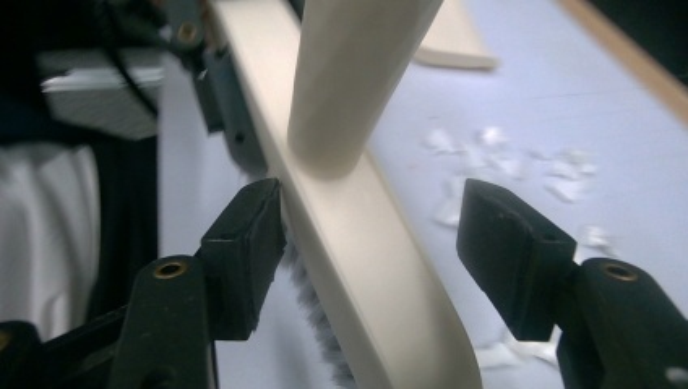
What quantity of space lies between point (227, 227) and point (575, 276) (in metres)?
0.07

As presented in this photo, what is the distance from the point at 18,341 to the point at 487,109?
0.35m

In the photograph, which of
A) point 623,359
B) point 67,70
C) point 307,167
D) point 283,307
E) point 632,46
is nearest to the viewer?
point 623,359

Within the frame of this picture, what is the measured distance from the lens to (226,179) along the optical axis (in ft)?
0.81

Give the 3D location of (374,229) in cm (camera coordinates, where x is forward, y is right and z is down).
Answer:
(9.5, 0.8, 0.9)

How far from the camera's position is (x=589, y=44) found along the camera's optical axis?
16.87 inches

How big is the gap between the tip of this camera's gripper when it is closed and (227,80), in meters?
0.09

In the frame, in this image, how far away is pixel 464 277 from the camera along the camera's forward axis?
22.9 centimetres

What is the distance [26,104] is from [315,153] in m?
0.33

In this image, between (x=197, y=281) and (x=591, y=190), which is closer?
(x=197, y=281)

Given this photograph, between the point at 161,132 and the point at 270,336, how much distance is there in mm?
172

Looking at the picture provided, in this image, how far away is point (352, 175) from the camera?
105mm

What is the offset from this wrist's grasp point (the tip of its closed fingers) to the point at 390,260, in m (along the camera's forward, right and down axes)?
(-0.020, 0.003, 0.011)

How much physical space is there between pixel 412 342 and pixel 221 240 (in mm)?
51

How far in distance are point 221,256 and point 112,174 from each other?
27.6 cm

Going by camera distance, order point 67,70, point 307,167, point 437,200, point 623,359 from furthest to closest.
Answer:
point 67,70 → point 437,200 → point 307,167 → point 623,359

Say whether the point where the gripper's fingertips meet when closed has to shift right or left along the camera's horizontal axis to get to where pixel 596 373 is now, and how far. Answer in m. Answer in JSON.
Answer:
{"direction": "right", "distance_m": 0.036}

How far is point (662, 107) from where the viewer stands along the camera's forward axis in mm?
374

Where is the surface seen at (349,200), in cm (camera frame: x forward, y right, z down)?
(9.9, 0.2, 0.2)

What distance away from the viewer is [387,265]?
3.61 inches

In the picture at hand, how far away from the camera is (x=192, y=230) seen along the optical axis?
0.22 meters

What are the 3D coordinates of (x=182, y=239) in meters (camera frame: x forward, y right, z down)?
(0.218, -0.100, 0.028)

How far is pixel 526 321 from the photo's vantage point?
0.260 feet

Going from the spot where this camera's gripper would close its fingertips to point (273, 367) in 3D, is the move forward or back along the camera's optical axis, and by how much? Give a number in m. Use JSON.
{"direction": "forward", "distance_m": 0.073}

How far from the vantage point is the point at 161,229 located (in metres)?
0.22

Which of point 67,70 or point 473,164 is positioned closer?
point 473,164

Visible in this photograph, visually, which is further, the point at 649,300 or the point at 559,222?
the point at 559,222
